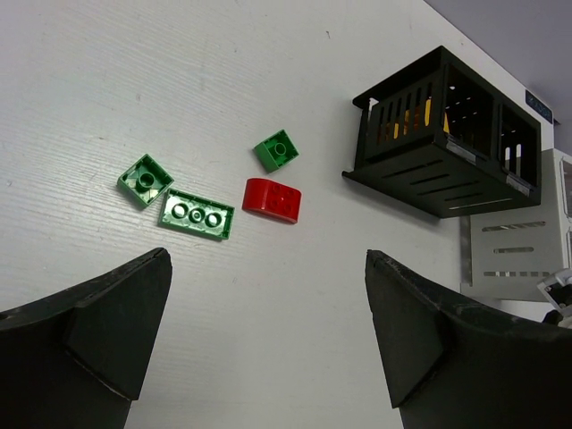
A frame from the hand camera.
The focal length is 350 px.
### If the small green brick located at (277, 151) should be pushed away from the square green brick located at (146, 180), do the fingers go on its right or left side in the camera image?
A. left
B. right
A. left

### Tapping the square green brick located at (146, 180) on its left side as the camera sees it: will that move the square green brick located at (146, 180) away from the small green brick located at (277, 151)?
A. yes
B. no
B. no

